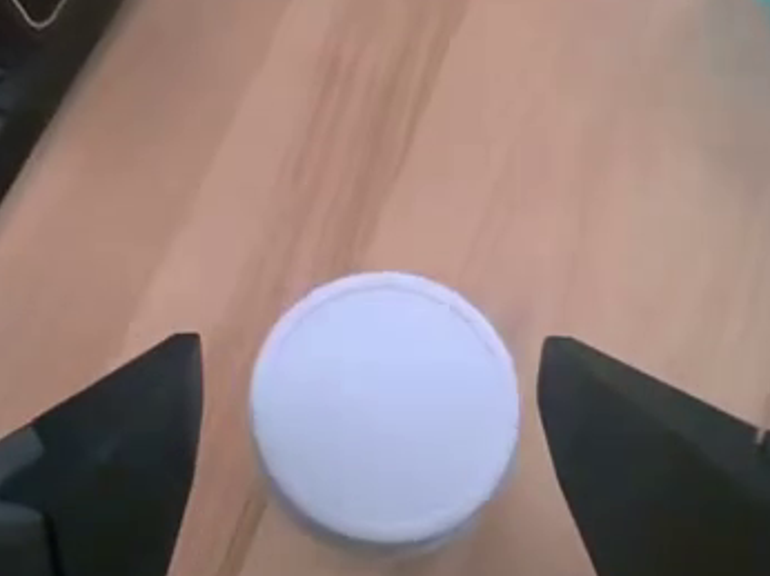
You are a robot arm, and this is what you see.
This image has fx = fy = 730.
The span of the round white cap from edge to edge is 3.4cm.
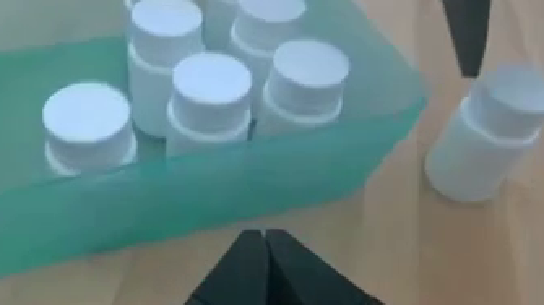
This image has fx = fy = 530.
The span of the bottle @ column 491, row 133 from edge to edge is 3.7cm.
